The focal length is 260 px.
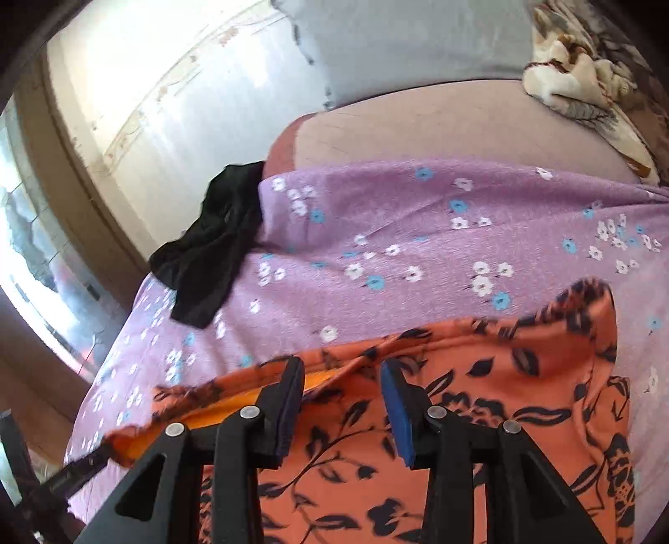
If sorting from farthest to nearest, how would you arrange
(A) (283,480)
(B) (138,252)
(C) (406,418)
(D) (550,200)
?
(B) (138,252) > (D) (550,200) > (A) (283,480) > (C) (406,418)

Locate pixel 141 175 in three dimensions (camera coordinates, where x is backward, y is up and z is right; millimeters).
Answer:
(-712, 472, -785)

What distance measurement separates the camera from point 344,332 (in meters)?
0.27

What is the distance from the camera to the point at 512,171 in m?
0.24

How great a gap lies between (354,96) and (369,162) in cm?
19.3

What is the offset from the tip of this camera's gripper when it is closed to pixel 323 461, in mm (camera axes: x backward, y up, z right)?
(-30, -85, -12)

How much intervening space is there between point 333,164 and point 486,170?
21.2 centimetres

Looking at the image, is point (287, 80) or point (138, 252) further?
point (138, 252)

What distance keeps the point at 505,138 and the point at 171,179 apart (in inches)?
39.00

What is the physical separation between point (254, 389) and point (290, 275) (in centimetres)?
18.5

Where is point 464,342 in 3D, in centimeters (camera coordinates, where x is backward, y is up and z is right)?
(-18.2, -3.7, 9.9)

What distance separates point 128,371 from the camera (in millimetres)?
375

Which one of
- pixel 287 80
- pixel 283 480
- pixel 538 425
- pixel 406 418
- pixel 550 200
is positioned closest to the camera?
pixel 406 418

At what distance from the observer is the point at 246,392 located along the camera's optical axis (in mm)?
221

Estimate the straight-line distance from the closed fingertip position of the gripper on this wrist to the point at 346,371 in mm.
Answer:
79

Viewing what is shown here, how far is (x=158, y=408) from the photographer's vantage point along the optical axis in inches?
9.17

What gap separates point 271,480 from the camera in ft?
0.51

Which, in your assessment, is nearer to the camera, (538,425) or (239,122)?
(538,425)

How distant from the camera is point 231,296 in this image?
0.39 metres

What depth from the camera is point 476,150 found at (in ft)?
0.86

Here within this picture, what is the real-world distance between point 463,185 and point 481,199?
0.104 feet

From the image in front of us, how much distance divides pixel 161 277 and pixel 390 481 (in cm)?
50.7

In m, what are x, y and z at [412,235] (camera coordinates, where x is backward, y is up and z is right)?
(-0.324, 0.078, 0.097)

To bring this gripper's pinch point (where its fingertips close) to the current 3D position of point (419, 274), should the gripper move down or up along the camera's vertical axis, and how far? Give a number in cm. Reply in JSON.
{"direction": "up", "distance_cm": 6.0}

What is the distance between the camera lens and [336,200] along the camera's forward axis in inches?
14.02

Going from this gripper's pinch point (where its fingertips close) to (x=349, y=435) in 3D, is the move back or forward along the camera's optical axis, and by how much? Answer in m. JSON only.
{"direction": "forward", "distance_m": 0.040}
